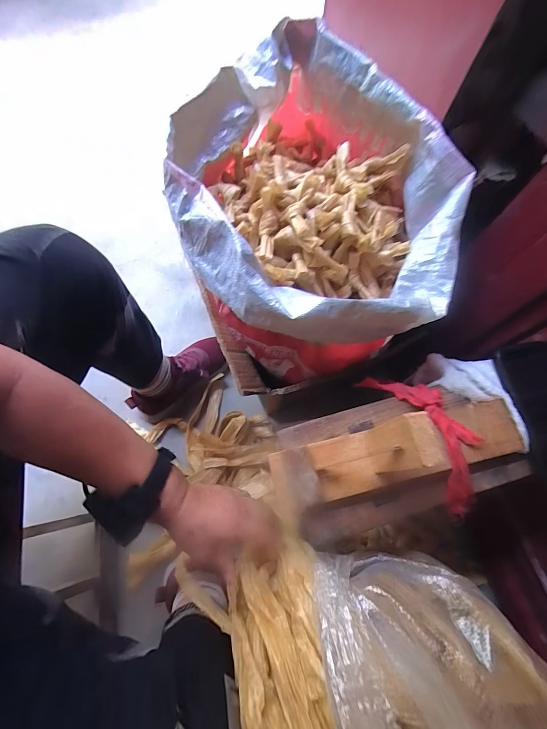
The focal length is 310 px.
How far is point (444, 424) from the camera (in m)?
0.332
